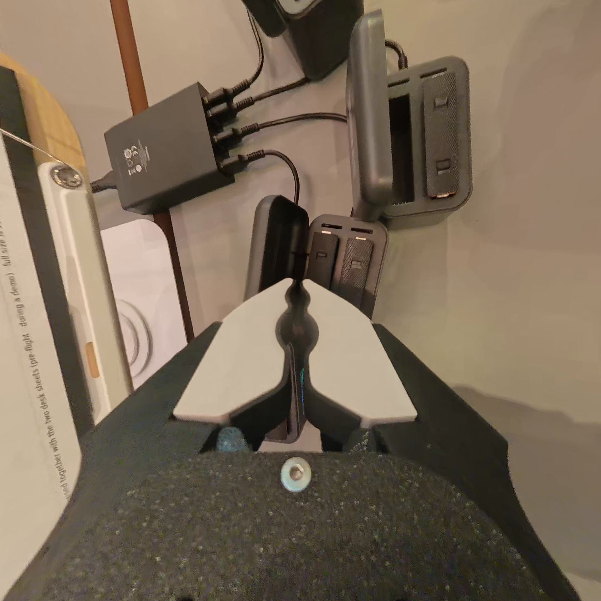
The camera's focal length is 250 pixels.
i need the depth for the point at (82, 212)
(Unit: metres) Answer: 0.128m
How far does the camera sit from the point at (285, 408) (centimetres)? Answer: 7.6cm
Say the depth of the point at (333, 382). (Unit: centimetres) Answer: 7.2cm
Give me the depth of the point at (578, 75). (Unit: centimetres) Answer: 14.9cm
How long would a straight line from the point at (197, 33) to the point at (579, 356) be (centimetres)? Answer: 37.7cm
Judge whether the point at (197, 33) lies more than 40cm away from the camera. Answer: No
